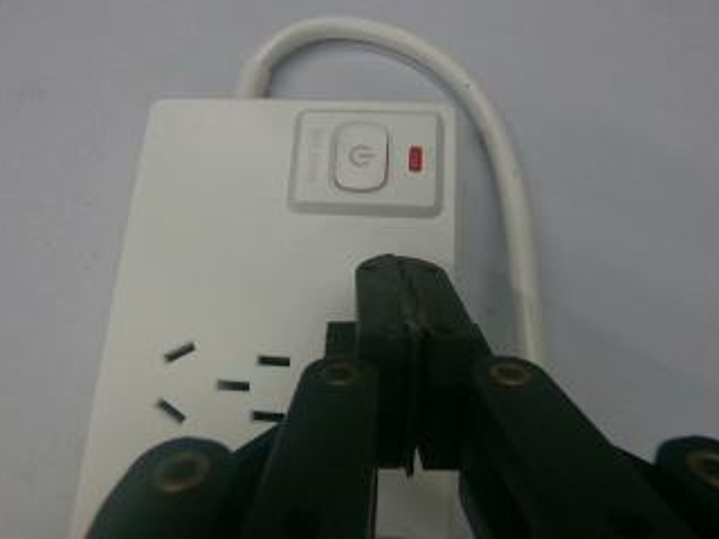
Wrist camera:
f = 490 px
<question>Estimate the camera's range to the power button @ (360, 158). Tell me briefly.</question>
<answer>The depth of the power button @ (360, 158) is 12.2 centimetres.</answer>
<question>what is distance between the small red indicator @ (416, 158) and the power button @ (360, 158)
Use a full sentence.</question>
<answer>A string stretched from the small red indicator @ (416, 158) to the power button @ (360, 158) would measure 1.4 centimetres.</answer>
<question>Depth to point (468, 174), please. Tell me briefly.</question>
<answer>The z-distance from the camera to point (468, 174) is 14.8 centimetres.</answer>
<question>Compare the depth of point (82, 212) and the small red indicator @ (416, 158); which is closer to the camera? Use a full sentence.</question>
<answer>From the camera's viewpoint, the closer of point (82, 212) and the small red indicator @ (416, 158) is the small red indicator @ (416, 158).</answer>
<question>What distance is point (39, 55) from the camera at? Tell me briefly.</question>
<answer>The camera is separated from point (39, 55) by 17.1 centimetres.</answer>
